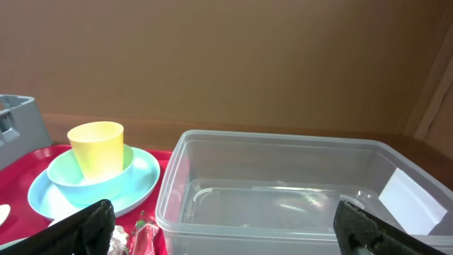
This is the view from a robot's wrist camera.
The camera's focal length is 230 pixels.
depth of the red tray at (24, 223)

29.7cm

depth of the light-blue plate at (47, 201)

32.2cm

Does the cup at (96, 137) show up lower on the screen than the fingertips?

no

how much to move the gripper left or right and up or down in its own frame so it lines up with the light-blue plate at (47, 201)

left: 25.2cm; down: 15.9cm

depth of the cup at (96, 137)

34.0cm

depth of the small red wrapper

27.3cm

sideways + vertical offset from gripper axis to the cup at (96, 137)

left: 19.2cm; down: 8.5cm

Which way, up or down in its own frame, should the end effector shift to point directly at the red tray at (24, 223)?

down

